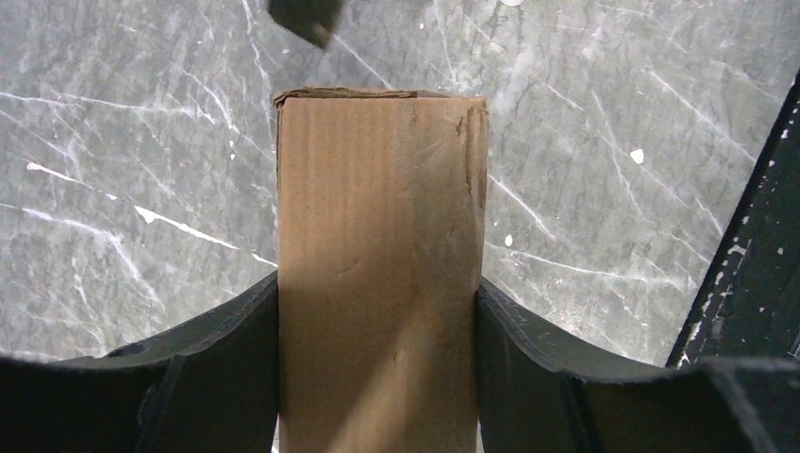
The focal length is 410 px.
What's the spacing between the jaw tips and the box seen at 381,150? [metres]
About 0.052 m.

